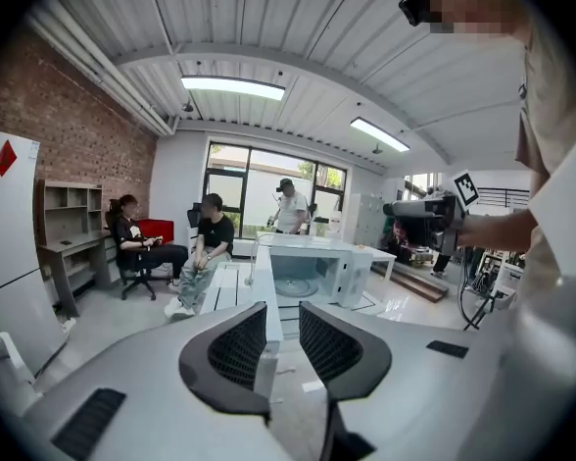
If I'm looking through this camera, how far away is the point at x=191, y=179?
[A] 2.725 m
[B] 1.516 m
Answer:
A
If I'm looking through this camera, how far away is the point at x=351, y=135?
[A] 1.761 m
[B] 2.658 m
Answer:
B
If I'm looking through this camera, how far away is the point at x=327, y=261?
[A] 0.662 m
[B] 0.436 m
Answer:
A
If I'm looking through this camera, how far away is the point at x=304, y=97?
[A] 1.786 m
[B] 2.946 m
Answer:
A
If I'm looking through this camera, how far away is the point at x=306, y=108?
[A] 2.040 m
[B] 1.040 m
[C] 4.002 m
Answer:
A
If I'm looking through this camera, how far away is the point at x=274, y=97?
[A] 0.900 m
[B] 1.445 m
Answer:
B
